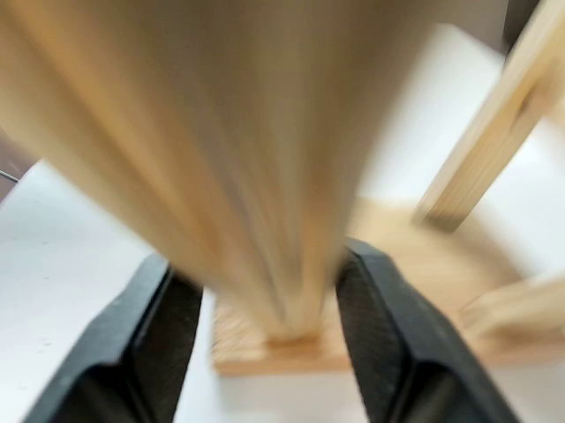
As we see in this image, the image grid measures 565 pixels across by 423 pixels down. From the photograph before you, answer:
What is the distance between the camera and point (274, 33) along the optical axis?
2.03 inches

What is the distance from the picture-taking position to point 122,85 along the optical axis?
0.184 feet

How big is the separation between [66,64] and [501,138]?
226mm

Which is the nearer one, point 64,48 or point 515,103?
point 64,48

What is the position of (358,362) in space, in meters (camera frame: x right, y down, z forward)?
(0.022, 0.037, 0.072)

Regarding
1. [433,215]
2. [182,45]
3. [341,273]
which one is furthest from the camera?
[433,215]

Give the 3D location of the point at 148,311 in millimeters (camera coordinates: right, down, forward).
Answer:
(-28, 19, 60)

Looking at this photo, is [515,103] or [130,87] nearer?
[130,87]

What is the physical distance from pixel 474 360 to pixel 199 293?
0.067 m

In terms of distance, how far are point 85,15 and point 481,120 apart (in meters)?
0.214

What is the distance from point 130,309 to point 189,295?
0.055 ft

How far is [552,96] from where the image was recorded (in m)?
0.153

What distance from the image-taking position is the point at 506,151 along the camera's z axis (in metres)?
0.179

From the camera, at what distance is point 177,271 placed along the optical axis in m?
0.071

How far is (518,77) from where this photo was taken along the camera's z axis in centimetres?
15.4

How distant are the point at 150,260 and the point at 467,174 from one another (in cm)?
21.4

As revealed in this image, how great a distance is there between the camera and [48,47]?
56 millimetres

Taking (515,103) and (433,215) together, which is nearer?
(515,103)

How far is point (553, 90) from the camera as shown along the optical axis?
5.96 inches

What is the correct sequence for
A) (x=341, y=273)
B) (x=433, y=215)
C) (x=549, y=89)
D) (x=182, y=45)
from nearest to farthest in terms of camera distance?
(x=182, y=45) → (x=341, y=273) → (x=549, y=89) → (x=433, y=215)

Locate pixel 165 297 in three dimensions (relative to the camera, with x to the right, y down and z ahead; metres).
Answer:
(-0.026, 0.017, 0.064)

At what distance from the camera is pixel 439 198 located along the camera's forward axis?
20.8cm
